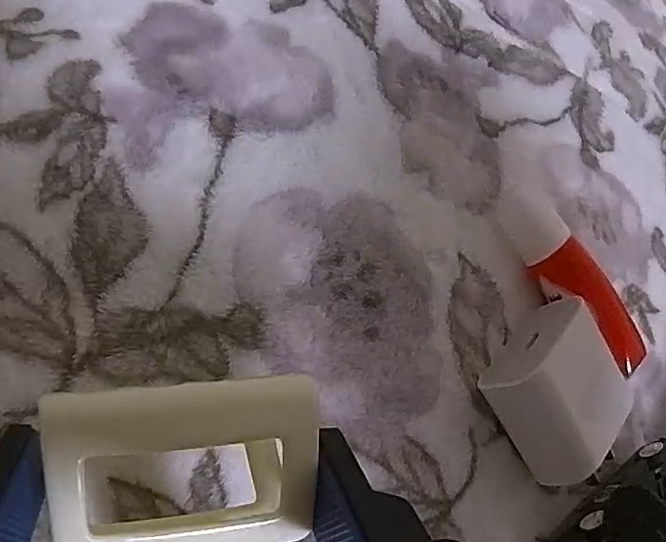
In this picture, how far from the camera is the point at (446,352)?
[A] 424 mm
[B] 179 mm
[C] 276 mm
B
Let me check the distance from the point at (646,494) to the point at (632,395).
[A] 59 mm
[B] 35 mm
B
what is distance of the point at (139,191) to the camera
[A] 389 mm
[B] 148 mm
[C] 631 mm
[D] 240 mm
B
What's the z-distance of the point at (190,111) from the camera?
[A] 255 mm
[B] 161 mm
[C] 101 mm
B
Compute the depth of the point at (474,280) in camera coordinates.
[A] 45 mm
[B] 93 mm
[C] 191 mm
C
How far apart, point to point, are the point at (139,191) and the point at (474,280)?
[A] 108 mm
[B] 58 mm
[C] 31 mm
A
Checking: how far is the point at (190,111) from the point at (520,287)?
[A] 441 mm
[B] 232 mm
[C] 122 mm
C
